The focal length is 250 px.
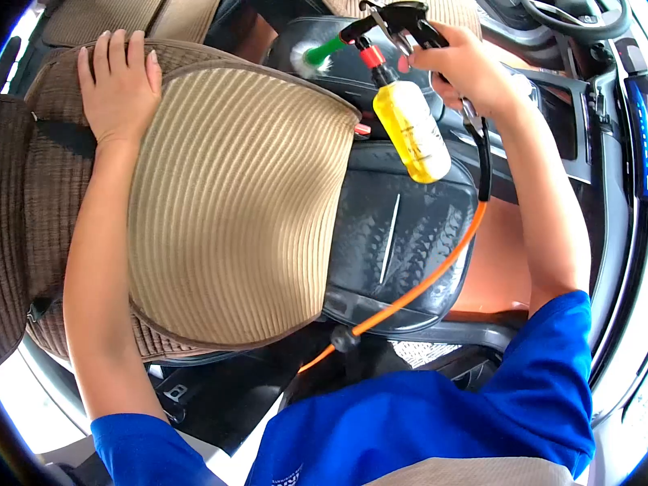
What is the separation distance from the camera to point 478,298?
962mm

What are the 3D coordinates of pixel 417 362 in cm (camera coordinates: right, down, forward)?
(60.9, 81.2, 145.5)

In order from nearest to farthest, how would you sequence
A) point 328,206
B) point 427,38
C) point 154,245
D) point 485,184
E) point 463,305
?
1. point 427,38
2. point 485,184
3. point 154,245
4. point 328,206
5. point 463,305

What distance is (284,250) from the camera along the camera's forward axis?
1.763 feet

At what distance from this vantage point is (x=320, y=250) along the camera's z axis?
61.0cm

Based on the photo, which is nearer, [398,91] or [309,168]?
[398,91]

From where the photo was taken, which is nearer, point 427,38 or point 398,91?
point 427,38

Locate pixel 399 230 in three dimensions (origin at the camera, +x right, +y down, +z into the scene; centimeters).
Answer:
(19.0, -3.1, 60.7)

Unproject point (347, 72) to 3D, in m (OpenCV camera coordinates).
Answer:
(0.038, -0.314, 0.380)

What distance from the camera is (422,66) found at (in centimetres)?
17.0

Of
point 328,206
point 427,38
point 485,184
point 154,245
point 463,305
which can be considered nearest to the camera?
point 427,38

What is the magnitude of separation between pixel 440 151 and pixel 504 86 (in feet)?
0.596

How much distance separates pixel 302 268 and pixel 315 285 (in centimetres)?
6.3

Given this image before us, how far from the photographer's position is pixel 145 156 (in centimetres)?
25.3

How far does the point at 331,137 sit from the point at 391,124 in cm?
17.9

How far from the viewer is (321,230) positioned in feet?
1.973

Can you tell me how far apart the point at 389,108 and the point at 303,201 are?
0.286 m

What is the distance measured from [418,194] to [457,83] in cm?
44.7

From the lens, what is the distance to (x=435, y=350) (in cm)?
141.2

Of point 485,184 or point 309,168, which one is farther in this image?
point 309,168

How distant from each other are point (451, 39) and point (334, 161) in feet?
1.191

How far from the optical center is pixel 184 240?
350 millimetres

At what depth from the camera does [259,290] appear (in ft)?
1.543
